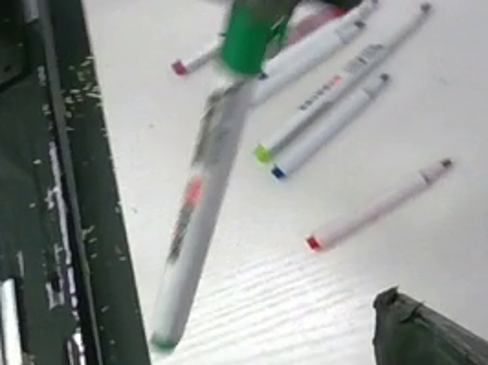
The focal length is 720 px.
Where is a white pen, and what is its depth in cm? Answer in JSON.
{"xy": [338, 230], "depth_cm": 39.7}
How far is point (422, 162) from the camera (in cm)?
39.2
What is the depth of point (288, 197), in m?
0.42
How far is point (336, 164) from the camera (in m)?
0.41
